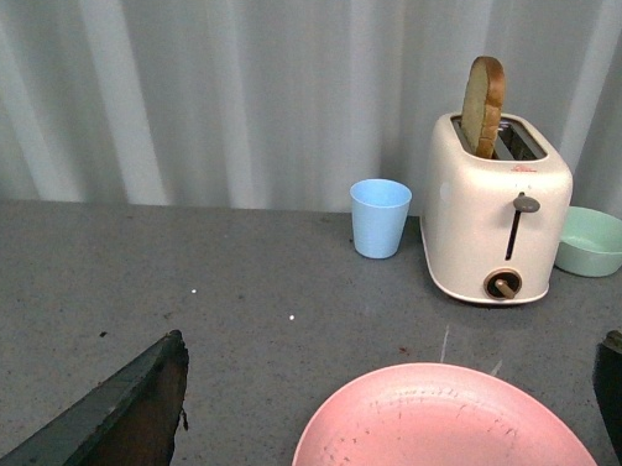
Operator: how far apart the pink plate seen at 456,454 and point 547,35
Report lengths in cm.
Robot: 52.4
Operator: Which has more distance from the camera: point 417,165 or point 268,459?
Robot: point 417,165
